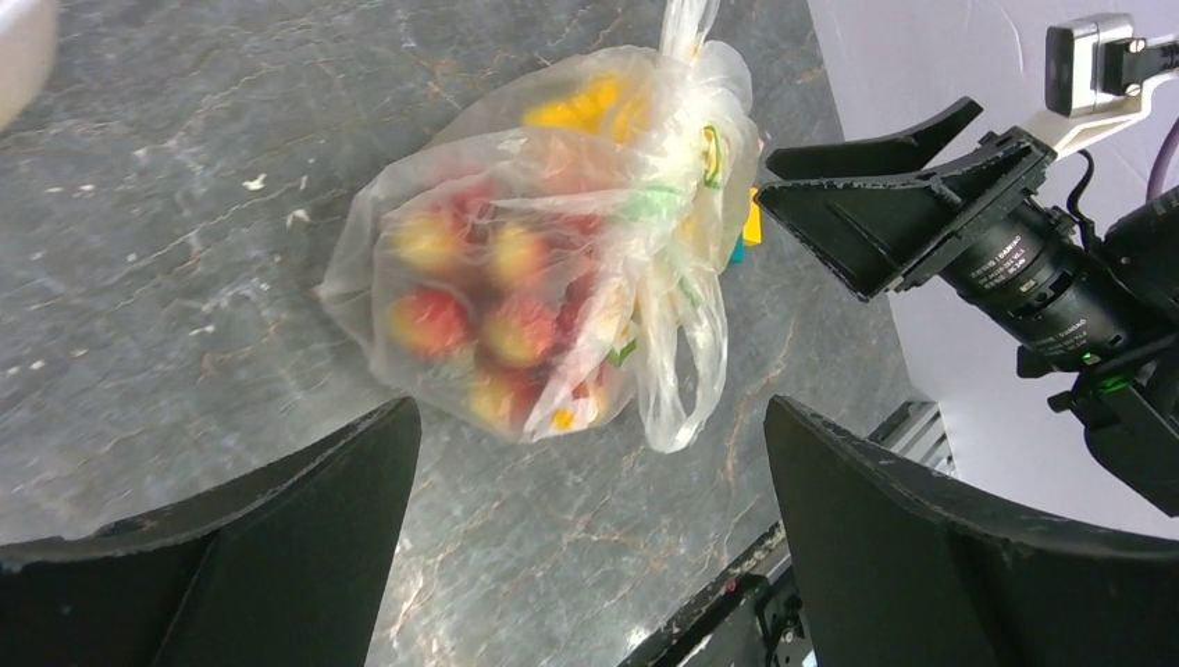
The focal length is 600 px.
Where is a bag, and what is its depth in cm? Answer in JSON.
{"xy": [534, 249], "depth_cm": 29.7}
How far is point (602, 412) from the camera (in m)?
0.319
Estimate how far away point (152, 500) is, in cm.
25.9
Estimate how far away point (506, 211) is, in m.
0.293
